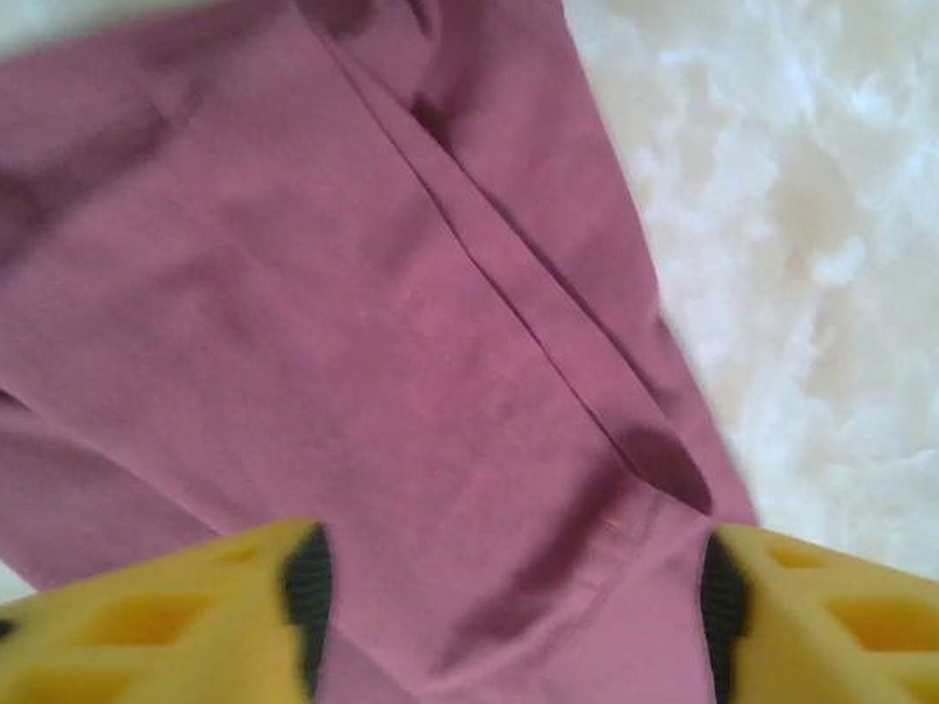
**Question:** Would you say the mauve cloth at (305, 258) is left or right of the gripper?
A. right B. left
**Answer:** B.

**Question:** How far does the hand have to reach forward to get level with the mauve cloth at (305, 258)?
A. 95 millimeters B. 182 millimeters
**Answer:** A.

